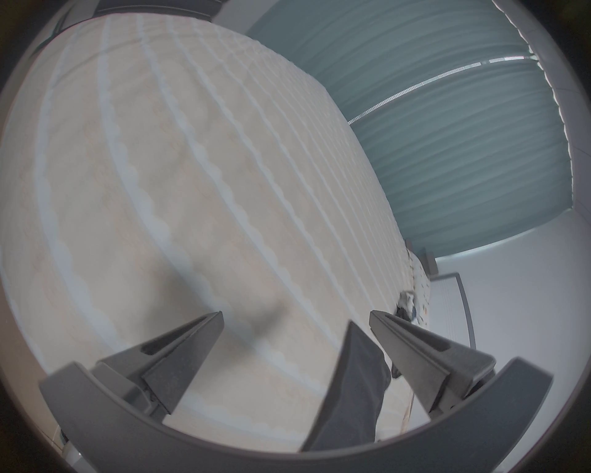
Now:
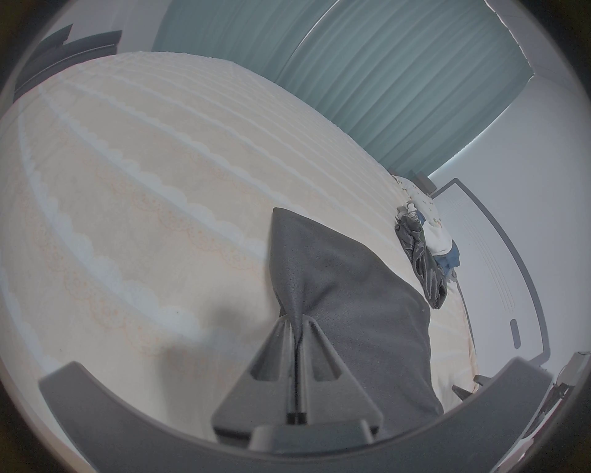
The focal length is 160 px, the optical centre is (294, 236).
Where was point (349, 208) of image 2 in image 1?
[376, 307]
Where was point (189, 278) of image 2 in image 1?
[321, 365]
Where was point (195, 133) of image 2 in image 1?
[324, 248]
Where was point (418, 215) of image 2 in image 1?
[413, 311]
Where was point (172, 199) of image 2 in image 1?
[318, 320]
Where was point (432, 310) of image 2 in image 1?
[392, 380]
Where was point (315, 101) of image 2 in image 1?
[375, 154]
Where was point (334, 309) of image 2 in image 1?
[356, 377]
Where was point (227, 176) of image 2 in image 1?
[337, 297]
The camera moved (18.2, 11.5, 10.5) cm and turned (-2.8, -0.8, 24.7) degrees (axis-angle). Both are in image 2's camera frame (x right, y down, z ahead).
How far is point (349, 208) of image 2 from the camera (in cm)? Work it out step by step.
Same point in image 1: (376, 307)
Lens distortion: too large to triangulate
Depth ≈ 28.0 cm
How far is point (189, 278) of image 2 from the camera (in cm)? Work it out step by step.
Same point in image 1: (321, 365)
Lens distortion: too large to triangulate
Depth ≈ 9.2 cm
